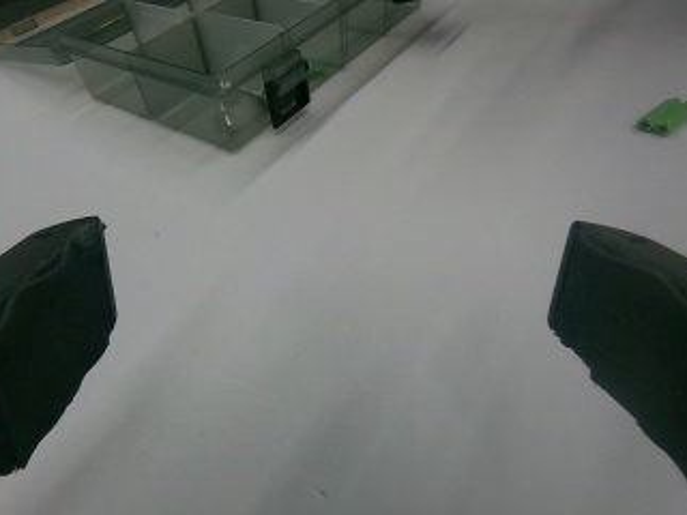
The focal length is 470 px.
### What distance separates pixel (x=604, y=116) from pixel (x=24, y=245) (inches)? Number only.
9.4

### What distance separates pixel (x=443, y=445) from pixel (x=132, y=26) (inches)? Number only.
11.5

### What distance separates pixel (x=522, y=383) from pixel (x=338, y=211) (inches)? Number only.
3.7

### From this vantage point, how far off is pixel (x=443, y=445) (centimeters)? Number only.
13.0

